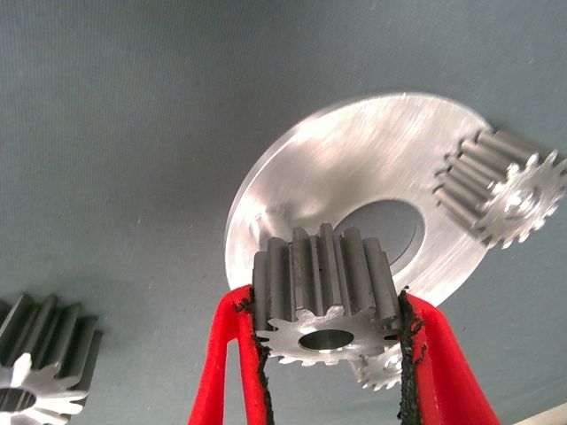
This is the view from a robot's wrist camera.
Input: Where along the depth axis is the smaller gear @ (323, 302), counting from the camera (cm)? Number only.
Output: 8.3
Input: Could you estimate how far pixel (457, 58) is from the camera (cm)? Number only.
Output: 13.0
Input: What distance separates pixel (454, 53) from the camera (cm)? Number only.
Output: 12.8
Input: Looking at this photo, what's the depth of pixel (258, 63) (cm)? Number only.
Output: 11.4
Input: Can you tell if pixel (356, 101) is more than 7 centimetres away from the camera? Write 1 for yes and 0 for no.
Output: 1
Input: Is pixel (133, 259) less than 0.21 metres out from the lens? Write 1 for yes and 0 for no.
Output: 1
